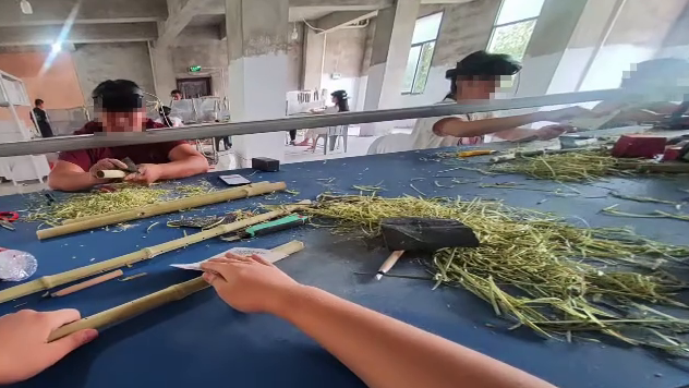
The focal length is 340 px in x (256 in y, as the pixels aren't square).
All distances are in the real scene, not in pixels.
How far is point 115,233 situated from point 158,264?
213 mm

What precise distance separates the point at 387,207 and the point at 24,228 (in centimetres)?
81.9

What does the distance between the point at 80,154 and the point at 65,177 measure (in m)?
0.203

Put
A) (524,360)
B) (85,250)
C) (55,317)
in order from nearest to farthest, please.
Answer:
1. (55,317)
2. (524,360)
3. (85,250)

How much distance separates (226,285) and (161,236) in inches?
12.67

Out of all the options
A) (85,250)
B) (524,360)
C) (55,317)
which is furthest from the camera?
(85,250)

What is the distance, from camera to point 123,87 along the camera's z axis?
111.0 centimetres

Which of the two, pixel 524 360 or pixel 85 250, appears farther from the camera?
pixel 85 250

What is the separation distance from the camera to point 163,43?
7214 millimetres

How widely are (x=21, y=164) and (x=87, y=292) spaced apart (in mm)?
5459

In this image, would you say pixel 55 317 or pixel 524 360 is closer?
pixel 55 317

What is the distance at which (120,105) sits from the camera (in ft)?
3.774

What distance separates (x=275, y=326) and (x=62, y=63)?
30.099 feet

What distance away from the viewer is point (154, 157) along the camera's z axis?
129.2 centimetres

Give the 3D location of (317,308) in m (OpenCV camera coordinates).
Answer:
(-0.020, 0.145, 0.331)

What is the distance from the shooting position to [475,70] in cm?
197.7

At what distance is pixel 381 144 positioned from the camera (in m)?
2.265

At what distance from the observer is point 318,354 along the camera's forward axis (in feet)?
1.061

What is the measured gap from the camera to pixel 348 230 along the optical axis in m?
0.715

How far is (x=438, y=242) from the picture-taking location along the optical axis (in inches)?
24.94

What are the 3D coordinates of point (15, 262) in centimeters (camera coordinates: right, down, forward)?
(-47.4, 12.7, 36.9)

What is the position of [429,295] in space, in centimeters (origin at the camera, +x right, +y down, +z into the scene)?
(10.4, 17.4, 49.8)
